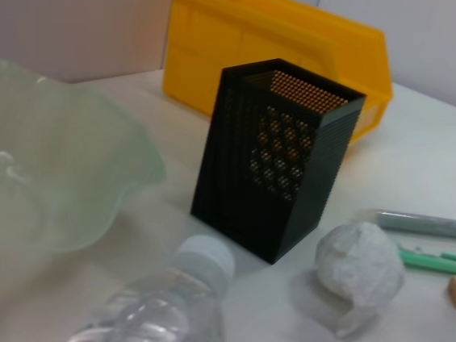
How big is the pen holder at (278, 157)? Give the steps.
Real size ≈ 13.0 cm
Edges: (234, 241), (300, 68)
Size in the image = √((300 - 234)² + (241 - 68)²) = 185 px
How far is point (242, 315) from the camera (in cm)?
27.4
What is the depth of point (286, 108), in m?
0.281
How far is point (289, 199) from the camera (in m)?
0.300
